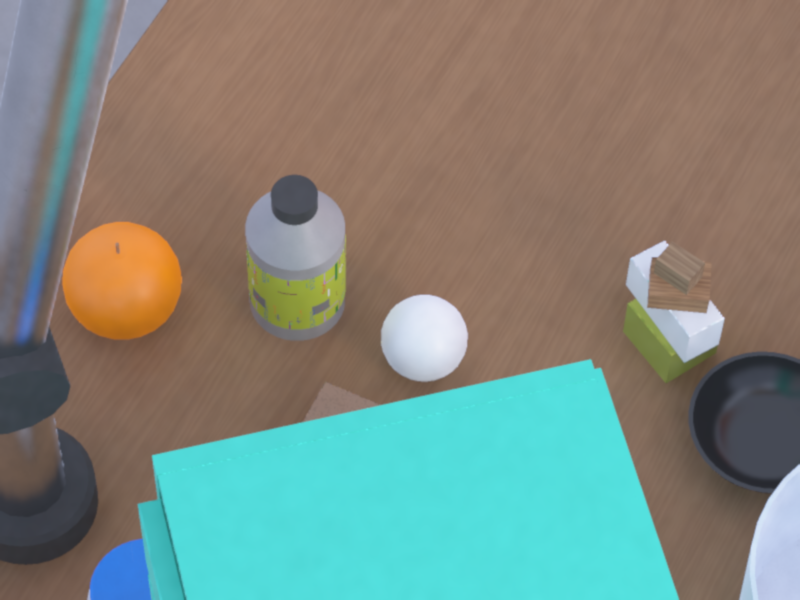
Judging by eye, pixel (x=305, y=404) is 1.85 meters from the camera.
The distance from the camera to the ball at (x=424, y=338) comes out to 1.81 meters.
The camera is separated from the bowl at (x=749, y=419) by 1.84 meters.
